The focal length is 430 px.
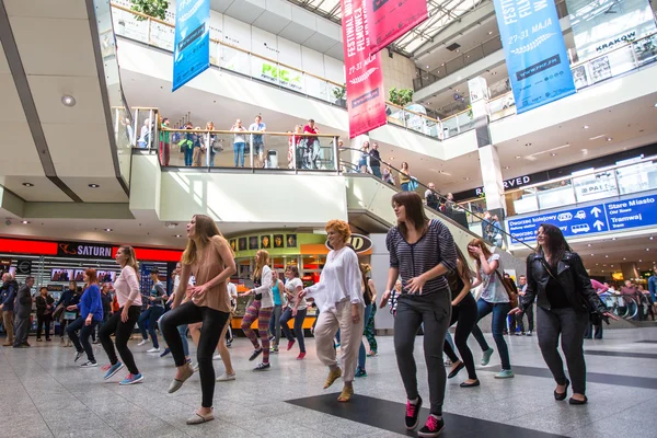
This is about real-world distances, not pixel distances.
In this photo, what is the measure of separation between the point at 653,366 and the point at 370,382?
11.6ft

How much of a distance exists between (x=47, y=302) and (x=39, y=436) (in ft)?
42.5

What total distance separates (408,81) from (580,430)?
29.3 meters

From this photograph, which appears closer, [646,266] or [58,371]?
[58,371]

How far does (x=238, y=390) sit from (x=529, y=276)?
3.01 meters

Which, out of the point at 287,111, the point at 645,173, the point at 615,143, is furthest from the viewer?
the point at 615,143

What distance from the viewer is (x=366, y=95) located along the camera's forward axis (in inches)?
451

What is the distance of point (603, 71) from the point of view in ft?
55.2

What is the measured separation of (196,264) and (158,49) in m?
13.3

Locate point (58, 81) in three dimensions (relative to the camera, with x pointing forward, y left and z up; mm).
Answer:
(7082, 4482, 2282)

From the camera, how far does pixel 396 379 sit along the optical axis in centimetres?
475

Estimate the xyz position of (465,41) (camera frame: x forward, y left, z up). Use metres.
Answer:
(27.53, -8.87, 11.49)

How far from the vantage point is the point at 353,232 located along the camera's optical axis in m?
15.3

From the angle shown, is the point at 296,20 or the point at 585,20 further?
the point at 296,20

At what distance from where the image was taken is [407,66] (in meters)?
29.9

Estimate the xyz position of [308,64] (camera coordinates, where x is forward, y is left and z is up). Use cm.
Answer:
(2445, 116, 888)

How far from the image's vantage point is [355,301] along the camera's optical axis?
3.69 meters

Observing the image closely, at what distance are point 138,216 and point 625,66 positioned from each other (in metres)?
18.2

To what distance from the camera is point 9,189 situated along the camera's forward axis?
10.7m

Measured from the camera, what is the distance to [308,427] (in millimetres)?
2855

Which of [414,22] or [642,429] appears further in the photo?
[414,22]

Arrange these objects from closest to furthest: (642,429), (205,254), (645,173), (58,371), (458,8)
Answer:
(642,429), (205,254), (58,371), (645,173), (458,8)

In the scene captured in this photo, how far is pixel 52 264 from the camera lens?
51.7 ft
